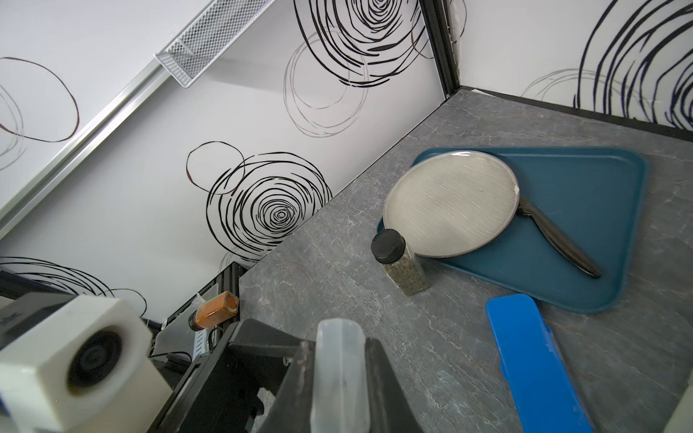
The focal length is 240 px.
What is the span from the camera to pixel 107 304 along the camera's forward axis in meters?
0.099

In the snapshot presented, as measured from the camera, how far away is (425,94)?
623 millimetres

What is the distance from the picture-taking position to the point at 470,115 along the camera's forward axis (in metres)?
0.507

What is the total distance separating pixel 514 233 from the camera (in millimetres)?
329

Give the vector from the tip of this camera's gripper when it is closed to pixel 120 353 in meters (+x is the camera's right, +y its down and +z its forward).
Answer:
(-0.094, 0.004, 0.008)

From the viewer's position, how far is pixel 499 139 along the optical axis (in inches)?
17.03

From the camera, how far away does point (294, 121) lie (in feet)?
1.805

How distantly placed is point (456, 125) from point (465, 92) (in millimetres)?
104

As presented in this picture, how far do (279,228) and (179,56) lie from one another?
406 mm

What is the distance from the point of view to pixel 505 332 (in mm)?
266

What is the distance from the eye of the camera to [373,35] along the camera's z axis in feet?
1.700

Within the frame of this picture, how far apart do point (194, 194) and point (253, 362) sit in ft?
1.647

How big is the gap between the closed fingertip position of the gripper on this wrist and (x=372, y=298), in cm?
31.1

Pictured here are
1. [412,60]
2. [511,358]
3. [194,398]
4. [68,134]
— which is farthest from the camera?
[412,60]

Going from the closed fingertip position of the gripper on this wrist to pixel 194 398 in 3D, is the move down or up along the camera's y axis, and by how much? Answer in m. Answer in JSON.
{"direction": "down", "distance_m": 0.036}

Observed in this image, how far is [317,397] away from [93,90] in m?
0.580

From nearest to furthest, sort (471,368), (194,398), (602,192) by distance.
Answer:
(194,398) < (471,368) < (602,192)

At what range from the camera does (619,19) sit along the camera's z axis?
1.031 feet

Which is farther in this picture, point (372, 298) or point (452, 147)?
point (452, 147)

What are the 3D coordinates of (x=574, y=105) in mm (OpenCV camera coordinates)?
(403, -176, 413)

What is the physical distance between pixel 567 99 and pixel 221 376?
60.5 centimetres

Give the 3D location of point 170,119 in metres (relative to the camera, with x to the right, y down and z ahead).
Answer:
(-0.326, -0.173, 0.468)

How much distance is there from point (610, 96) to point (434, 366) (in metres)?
0.455

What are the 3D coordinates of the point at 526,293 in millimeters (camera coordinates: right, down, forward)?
(219, 85, 282)

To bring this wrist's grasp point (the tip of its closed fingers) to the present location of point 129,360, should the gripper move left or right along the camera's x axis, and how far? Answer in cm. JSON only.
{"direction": "left", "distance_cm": 9.2}

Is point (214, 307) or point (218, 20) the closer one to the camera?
point (218, 20)

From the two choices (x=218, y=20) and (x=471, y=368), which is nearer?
(x=471, y=368)
